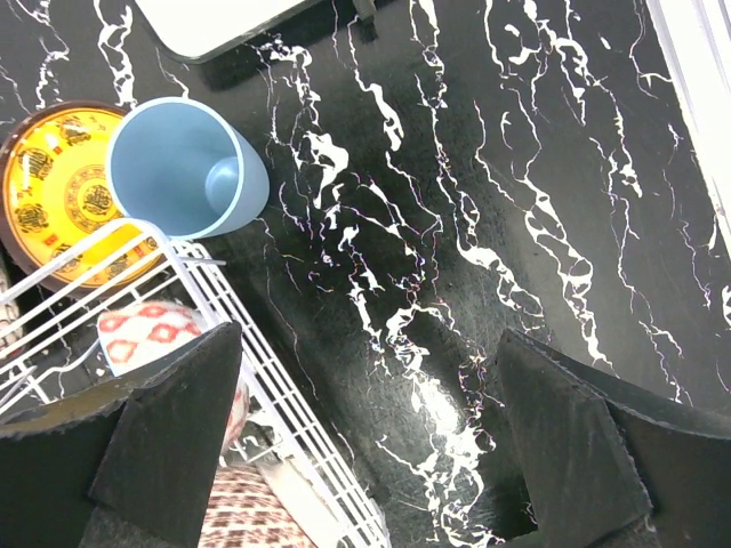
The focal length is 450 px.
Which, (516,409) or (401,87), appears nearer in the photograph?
(516,409)

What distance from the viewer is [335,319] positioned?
35.7cm

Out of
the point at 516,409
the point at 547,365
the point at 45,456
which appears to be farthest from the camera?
the point at 516,409

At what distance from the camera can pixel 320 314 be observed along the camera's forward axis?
0.36m

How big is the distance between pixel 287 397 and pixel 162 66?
0.28 metres

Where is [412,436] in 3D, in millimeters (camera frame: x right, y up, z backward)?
(35, -129, -365)

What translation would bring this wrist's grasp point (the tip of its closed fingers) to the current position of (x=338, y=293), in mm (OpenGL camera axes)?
(-23, 7, -206)

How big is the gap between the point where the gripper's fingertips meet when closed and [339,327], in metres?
0.21

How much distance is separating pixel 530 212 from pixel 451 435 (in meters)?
0.19

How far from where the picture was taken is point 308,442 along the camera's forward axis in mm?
353

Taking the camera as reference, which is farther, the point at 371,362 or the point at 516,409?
the point at 371,362

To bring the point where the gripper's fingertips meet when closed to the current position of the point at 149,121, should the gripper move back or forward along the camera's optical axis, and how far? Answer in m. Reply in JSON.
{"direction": "forward", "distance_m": 0.105}

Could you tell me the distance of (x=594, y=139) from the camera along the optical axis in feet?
1.10

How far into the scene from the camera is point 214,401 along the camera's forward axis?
0.408ft

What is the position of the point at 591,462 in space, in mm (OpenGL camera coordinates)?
(42, -35, -85)

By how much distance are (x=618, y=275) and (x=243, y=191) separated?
28.4 centimetres

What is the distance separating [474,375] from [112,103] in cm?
35.7

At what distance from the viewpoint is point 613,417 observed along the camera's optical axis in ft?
0.26

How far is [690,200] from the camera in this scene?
0.34 meters

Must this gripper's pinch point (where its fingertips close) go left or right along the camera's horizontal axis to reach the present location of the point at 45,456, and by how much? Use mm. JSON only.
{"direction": "left", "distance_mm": 43}

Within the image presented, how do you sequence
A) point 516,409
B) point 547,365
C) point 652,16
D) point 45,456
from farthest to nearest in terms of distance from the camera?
point 652,16 → point 516,409 → point 547,365 → point 45,456

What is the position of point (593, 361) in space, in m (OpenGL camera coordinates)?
(0.177, -0.066, -0.353)

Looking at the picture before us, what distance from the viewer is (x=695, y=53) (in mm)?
331

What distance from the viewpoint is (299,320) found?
1.176 ft

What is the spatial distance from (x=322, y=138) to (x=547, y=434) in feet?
0.95

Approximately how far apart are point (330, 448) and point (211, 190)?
0.749 ft
